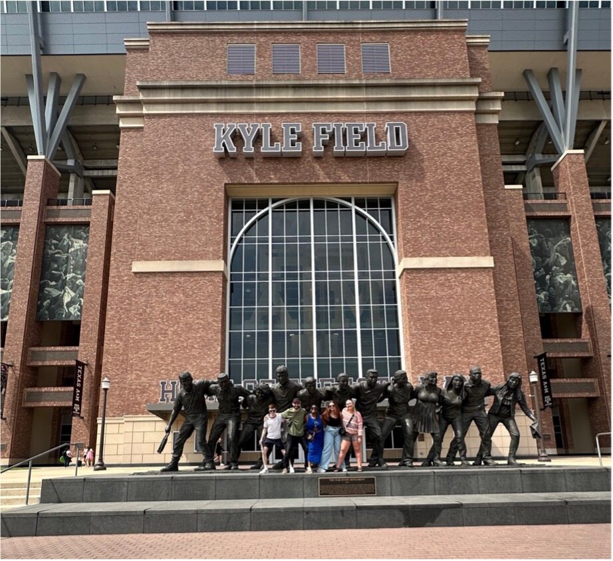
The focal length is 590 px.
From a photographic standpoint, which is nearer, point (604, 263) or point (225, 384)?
point (225, 384)

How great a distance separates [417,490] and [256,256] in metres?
14.8

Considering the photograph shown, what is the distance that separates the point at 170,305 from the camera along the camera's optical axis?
23172 mm

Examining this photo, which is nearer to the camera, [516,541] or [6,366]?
[516,541]

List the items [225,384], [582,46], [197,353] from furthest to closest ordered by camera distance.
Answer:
[582,46] > [197,353] > [225,384]

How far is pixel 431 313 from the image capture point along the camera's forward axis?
914 inches

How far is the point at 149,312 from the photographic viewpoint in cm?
2309

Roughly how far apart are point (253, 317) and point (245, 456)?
546 cm

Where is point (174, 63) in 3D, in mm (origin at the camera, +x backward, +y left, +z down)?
(-26250, 5884, -9664)

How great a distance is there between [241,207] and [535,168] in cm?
2211

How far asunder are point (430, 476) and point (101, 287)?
21.6 meters

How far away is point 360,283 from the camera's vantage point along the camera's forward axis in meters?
24.5

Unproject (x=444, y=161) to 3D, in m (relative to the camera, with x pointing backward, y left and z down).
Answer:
(-25.19, -5.90, -5.09)

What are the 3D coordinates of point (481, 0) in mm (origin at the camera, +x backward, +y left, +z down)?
(-33531, -9978, -15904)

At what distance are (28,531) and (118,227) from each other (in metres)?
16.9

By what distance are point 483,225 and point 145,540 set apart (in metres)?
19.1

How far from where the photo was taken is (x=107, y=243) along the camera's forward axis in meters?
29.9

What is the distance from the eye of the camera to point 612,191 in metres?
29.0

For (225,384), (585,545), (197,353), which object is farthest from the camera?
(197,353)

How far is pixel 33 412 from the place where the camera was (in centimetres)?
2955

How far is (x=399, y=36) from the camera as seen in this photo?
26984 millimetres

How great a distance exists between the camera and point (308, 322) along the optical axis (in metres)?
23.8

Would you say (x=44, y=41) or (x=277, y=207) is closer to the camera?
(x=277, y=207)
